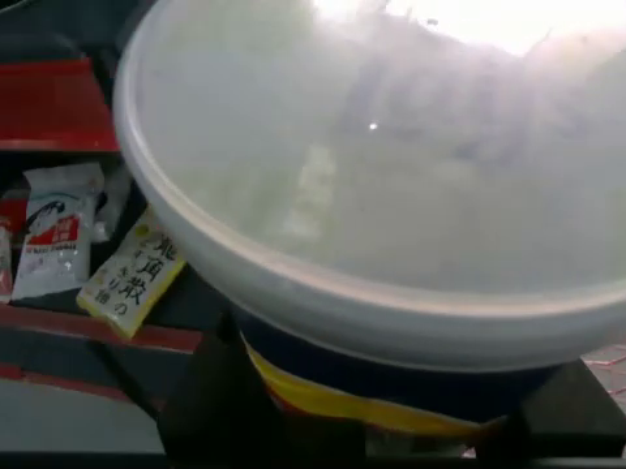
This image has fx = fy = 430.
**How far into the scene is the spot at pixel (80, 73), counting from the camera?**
Close to 19.5 centimetres.

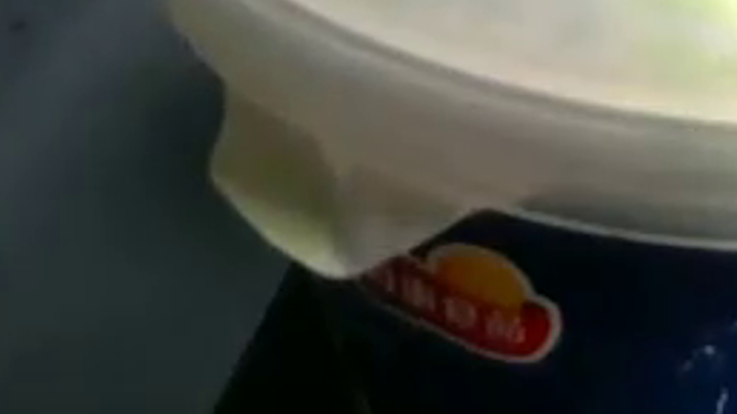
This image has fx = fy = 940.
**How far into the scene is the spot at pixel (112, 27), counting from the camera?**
Close to 35.1 centimetres.

